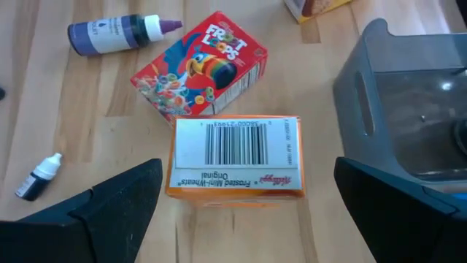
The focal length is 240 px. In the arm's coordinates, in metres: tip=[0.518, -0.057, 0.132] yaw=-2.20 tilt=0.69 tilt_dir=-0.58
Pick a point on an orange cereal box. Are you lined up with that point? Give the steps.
Orange cereal box: pixel (237, 157)
Spot straight below the gripper: (254, 173)
Error right in the image ≈ -0.008 m
Error up in the image ≈ 0.008 m
Image right, in the arm's axes = (cos(yaw), sin(yaw)) = (cos(-2.20), sin(-2.20)) = (-0.589, -0.808)
Image up, in the arm's axes = (-sin(yaw), cos(yaw)) = (0.808, -0.589)
Move = error right · image right + error up · image up = -0.008 · (-0.589, -0.808) + 0.008 · (0.808, -0.589) = (0.011, 0.002) m
Target = tip + move = (0.518, -0.057) + (0.011, 0.002) = (0.529, -0.055) m
Distance to move = √(0.011² + 0.002²) = 0.011 m
Lined up (within 0.02 m)? 0.011 < 0.02, so yes
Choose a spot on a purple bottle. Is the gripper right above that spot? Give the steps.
Purple bottle: pixel (120, 33)
Spot straight below the gripper: (254, 173)
Error right in the image ≈ -0.134 m
Error up in the image ≈ 0.161 m
Image right, in the arm's axes = (cos(yaw), sin(yaw)) = (cos(-2.20), sin(-2.20)) = (-0.589, -0.808)
Image up, in the arm's axes = (-sin(yaw), cos(yaw)) = (0.808, -0.589)
Move = error right · image right + error up · image up = -0.134 · (-0.589, -0.808) + 0.161 · (0.808, -0.589) = (0.209, 0.013) m
Target = tip + move = (0.518, -0.057) + (0.209, 0.013) = (0.727, -0.044) m
Distance to move = √(0.209² + 0.013²) = 0.209 m
Lined up (within 0.02 m)? 0.209 ≥ 0.02, so no
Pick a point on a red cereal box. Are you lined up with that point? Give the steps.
Red cereal box: pixel (201, 66)
Spot straight below the gripper: (254, 173)
Error right in the image ≈ -0.044 m
Error up in the image ≈ 0.114 m
Image right, in the arm's axes = (cos(yaw), sin(yaw)) = (cos(-2.20), sin(-2.20)) = (-0.589, -0.808)
Image up, in the arm's axes = (-sin(yaw), cos(yaw)) = (0.808, -0.589)
Move = error right · image right + error up · image up = -0.044 · (-0.589, -0.808) + 0.114 · (0.808, -0.589) = (0.118, -0.032) m
Target = tip + move = (0.518, -0.057) + (0.118, -0.032) = (0.636, -0.089) m
Distance to move = √(0.118² + (-0.032)²) = 0.122 m
Lined up (within 0.02 m)? 0.122 ≥ 0.02, so no
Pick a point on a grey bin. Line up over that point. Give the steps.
Grey bin: pixel (408, 110)
Spot straight below the gripper: (254, 173)
Error right in the image ≈ 0.177 m
Error up in the image ≈ 0.086 m
Image right, in the arm's axes = (cos(yaw), sin(yaw)) = (cos(-2.20), sin(-2.20)) = (-0.589, -0.808)
Image up, in the arm's axes = (-sin(yaw), cos(yaw)) = (0.808, -0.589)
Move = error right · image right + error up · image up = 0.177 · (-0.589, -0.808) + 0.086 · (0.808, -0.589) = (-0.035, -0.194) m
Target = tip + move = (0.518, -0.057) + (-0.035, -0.194) = (0.483, -0.251) m
Distance to move = √((-0.035)² + (-0.194)²) = 0.197 m
Lined up already (within 0.02 m)? 0.197 ≥ 0.02, so no
